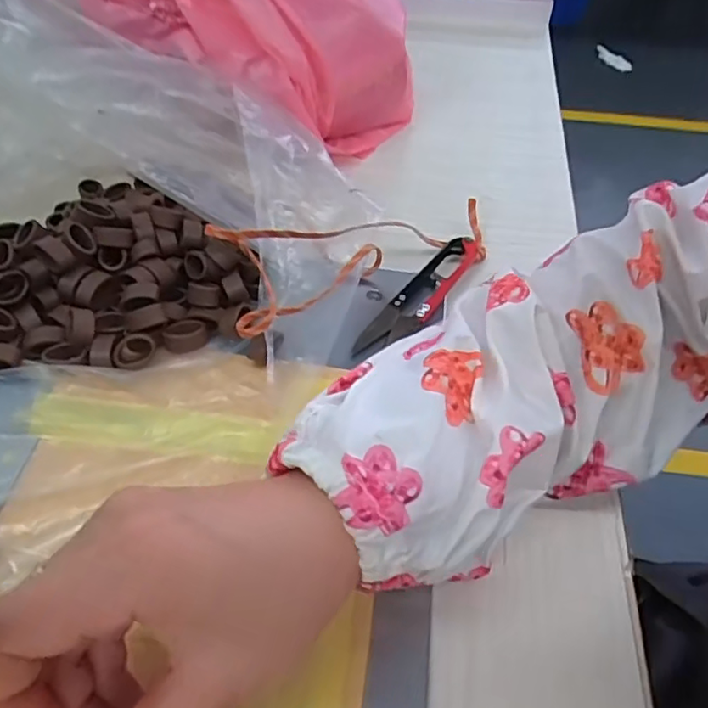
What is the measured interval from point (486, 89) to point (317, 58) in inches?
7.01

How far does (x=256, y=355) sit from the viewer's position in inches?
11.64

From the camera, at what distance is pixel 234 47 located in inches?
14.68

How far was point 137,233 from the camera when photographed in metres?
0.32

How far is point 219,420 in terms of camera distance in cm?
28.2

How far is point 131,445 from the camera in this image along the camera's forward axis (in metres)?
0.27

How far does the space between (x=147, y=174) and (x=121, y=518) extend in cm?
21.4

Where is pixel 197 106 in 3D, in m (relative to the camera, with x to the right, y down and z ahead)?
(-0.086, -0.136, 0.331)

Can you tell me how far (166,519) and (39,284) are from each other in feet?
0.65

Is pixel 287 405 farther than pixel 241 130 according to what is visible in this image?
No

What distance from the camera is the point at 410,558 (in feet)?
0.65

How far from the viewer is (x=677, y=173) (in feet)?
7.15

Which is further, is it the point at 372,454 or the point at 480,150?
the point at 480,150

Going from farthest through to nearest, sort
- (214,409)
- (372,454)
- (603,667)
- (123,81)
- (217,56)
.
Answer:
(217,56)
(123,81)
(214,409)
(603,667)
(372,454)

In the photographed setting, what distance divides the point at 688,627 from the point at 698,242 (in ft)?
0.69

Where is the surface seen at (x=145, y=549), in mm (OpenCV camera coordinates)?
(-54, 51, 161)

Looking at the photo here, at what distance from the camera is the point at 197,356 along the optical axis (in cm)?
30.2

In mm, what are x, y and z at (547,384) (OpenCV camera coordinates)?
(69, 11, 220)

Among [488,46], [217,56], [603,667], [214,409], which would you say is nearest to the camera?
[603,667]

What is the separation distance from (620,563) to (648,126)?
240.4cm

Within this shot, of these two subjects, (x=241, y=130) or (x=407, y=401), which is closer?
(x=407, y=401)

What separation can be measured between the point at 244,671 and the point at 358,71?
1.179 feet

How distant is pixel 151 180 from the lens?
0.33 metres
